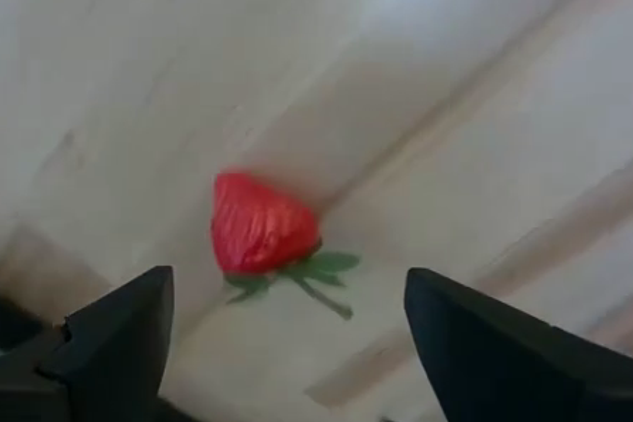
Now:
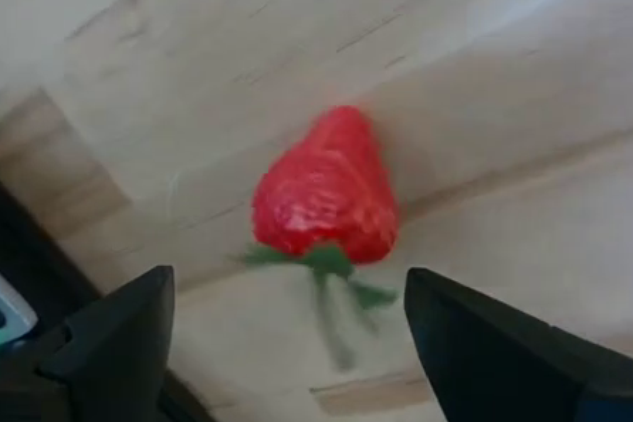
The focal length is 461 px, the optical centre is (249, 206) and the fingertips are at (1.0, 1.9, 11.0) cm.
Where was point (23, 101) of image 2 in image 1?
[11, 235]
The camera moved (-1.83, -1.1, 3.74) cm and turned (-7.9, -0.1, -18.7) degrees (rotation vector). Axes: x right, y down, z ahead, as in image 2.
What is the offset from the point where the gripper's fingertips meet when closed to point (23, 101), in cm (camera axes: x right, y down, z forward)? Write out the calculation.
Same point in image 1: (11, 235)
Lens distortion: small
Corrected for the turn = (11, 235) rotated by (7.9, 0.1, 18.7) degrees = (23, 94)
Parallax in y = 94 - 101 = -7 px, too small to triangulate
Depth by eye ≈ 12.2 cm
Right of the camera = (x - centre x) × depth / focal length = (23 - 249) × 12.2 / 461 = -6.0 cm
Down from the camera = (y - centre y) × depth / focal length = (101 - 206) × 12.2 / 461 = -2.8 cm
From the fingertips = (right, down, depth) - fingertips = (-6.0, -2.8, 12.2) - (1.0, 1.9, 11.0) = (-7.0, -4.7, 1.2) cm
Between the fingers? no
